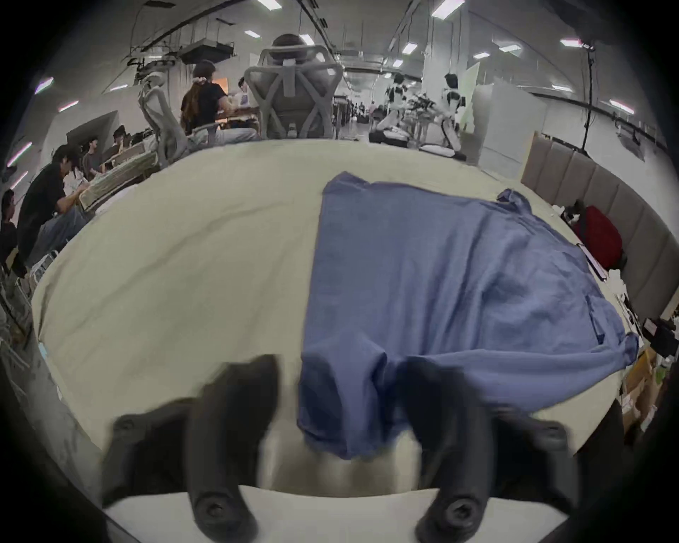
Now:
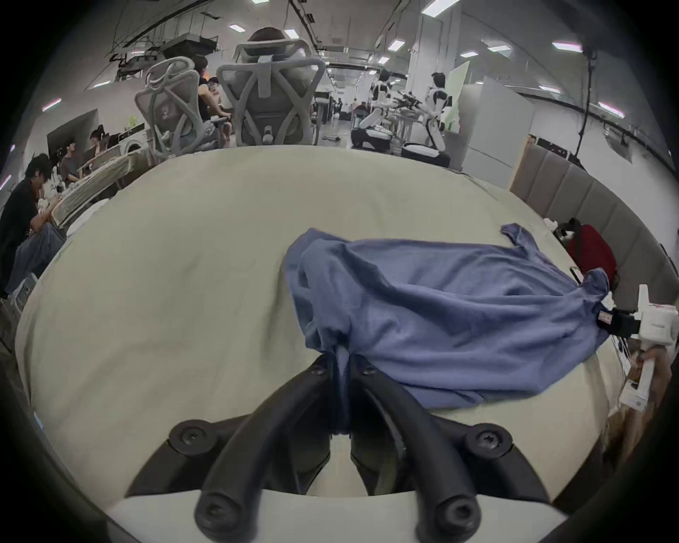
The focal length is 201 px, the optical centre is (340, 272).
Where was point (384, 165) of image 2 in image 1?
[403, 155]
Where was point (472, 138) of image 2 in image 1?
[486, 137]
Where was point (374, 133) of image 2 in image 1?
[392, 134]
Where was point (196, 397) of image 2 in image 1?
[237, 281]
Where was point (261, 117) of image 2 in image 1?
[285, 115]
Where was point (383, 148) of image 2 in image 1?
[401, 146]
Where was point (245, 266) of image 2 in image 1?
[287, 205]
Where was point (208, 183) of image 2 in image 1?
[243, 163]
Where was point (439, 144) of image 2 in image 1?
[454, 144]
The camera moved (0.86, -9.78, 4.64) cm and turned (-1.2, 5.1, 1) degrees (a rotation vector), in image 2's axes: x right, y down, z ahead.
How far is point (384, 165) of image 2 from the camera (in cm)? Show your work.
Match in image 1: (403, 155)
Lens distortion: too large to triangulate
Depth ~ 64.8 cm
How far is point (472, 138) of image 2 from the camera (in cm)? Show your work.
Match in image 1: (486, 137)
Lens distortion: too large to triangulate
Depth ~ 206.3 cm
